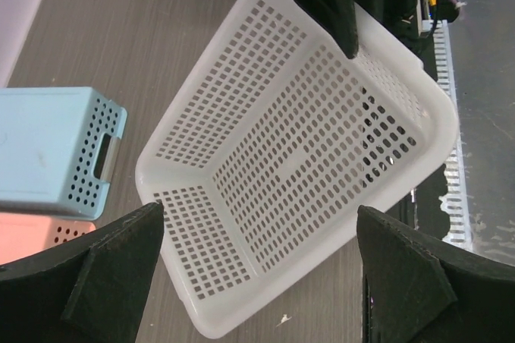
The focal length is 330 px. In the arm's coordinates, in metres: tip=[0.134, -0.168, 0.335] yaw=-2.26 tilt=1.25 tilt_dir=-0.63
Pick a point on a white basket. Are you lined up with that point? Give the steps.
White basket: pixel (294, 168)
Going straight down, the gripper lands at: (307, 272)
Gap right in the picture ≈ -0.004 m
Gap up in the picture ≈ 0.117 m
Picture right, in the arm's axes = (cos(yaw), sin(yaw)) = (cos(-2.26), sin(-2.26)) = (-0.636, -0.772)
Picture up, in the arm's axes = (-sin(yaw), cos(yaw)) = (0.772, -0.636)
Move = gap right · picture right + gap up · picture up = -0.004 · (-0.636, -0.772) + 0.117 · (0.772, -0.636) = (0.093, -0.071) m
Goal = tip + move = (0.134, -0.168) + (0.093, -0.071) = (0.227, -0.239) m
Length of the move = √(0.093² + (-0.071)²) = 0.117 m
Lined up (within 0.02 m)? 0.117 ≥ 0.02, so no
